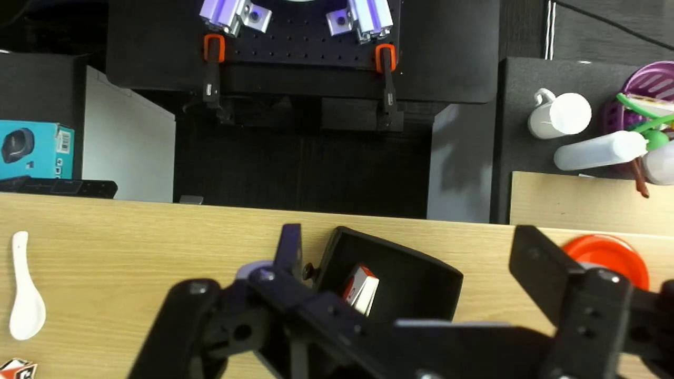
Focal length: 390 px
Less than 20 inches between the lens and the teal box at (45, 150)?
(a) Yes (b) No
(b) No

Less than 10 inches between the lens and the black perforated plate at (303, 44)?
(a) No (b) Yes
(a) No

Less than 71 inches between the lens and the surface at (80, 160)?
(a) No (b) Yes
(b) Yes

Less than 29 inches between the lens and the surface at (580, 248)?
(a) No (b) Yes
(b) Yes

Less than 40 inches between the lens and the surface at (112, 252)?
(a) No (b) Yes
(b) Yes

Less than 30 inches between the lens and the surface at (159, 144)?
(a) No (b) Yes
(a) No

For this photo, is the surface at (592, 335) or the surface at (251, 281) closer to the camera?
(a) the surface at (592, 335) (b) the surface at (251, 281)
(a) the surface at (592, 335)

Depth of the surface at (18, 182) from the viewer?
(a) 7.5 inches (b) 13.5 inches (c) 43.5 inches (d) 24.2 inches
(d) 24.2 inches

